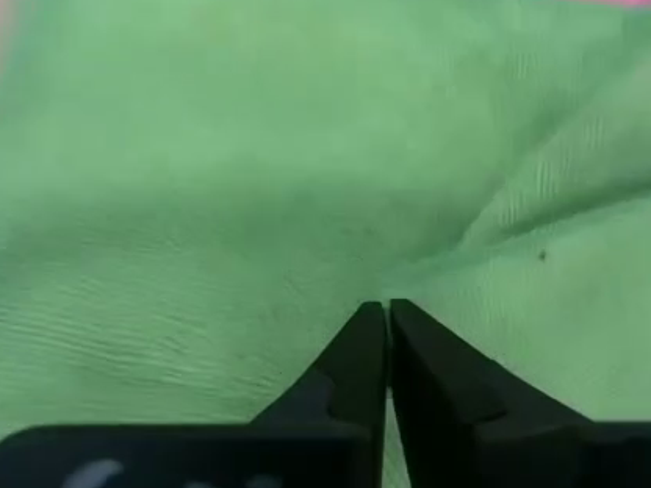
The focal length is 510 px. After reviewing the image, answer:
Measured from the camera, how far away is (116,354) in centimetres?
13.3

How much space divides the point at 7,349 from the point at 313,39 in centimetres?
12.4

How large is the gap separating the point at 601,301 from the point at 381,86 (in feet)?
0.299

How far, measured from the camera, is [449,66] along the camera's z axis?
0.162 m

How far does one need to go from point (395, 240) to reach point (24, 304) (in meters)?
0.102

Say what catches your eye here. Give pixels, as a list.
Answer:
- green towel (413, 283)

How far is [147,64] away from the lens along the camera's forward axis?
0.502 feet

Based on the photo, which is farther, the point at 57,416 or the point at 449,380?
the point at 57,416

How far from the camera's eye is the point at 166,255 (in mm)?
141

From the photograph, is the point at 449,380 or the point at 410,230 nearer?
the point at 449,380

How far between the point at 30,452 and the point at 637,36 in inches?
7.43

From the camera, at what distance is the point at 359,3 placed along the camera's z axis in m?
0.164

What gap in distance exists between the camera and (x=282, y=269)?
0.146m

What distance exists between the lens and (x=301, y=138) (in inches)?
6.03

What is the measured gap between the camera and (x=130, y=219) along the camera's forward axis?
0.140 m

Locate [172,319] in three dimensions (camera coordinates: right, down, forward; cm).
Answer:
(-4.1, 2.0, 13.7)

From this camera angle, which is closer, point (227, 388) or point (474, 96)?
point (227, 388)

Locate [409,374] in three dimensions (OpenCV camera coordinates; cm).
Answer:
(1.4, 2.1, 8.3)
